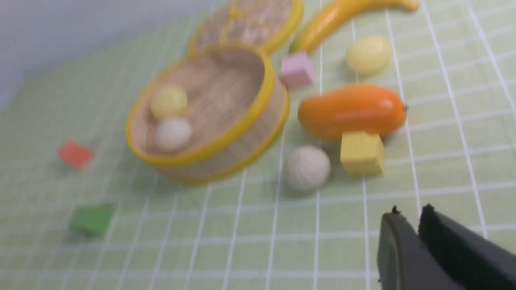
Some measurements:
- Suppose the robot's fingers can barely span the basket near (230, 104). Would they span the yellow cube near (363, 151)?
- Yes
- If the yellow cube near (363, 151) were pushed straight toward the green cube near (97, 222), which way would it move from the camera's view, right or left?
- Left
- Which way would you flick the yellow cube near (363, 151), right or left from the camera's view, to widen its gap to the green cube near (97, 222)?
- Right
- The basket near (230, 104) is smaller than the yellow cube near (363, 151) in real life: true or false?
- False
